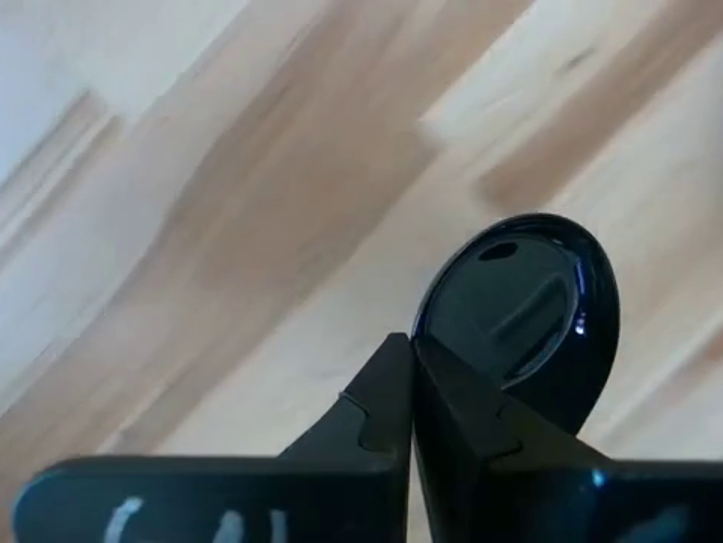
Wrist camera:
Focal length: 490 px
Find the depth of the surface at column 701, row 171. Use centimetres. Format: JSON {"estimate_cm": 15.0}
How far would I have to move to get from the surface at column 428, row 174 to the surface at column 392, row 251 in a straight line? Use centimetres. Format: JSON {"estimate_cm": 2.3}
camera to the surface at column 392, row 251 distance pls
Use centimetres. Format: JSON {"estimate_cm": 13.3}
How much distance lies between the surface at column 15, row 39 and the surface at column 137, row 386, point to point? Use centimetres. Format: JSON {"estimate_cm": 8.2}
